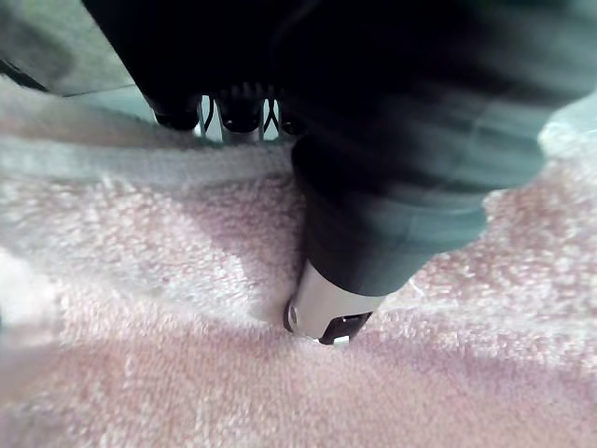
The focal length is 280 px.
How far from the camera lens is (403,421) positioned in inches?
4.18

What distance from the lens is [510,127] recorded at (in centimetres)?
6.0

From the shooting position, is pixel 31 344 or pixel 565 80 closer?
pixel 565 80

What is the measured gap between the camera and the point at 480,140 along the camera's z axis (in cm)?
6.1

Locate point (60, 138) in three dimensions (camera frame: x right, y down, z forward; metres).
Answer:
(-0.092, -0.035, 0.105)

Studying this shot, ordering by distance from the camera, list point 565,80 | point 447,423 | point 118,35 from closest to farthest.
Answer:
point 565,80 → point 118,35 → point 447,423

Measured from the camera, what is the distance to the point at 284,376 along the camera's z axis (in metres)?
0.111

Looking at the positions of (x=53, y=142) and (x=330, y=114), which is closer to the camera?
(x=330, y=114)

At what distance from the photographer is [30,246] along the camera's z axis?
0.124m

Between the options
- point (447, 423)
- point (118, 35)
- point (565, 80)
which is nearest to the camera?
point (565, 80)

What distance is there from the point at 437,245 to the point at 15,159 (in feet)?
0.490

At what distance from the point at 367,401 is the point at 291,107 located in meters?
0.108

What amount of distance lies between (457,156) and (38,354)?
18.1cm

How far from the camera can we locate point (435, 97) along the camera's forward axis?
0.169 feet

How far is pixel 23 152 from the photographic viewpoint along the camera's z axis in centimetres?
10.1

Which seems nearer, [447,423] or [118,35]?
[118,35]

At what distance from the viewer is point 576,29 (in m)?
0.040

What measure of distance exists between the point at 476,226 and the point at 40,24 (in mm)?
235

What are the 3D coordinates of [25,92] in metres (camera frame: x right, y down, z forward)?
(-0.106, -0.052, 0.104)

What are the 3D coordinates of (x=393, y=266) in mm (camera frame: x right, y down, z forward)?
(28, 11, 90)

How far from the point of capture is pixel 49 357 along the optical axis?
124mm

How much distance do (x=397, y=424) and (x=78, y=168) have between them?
0.524 feet
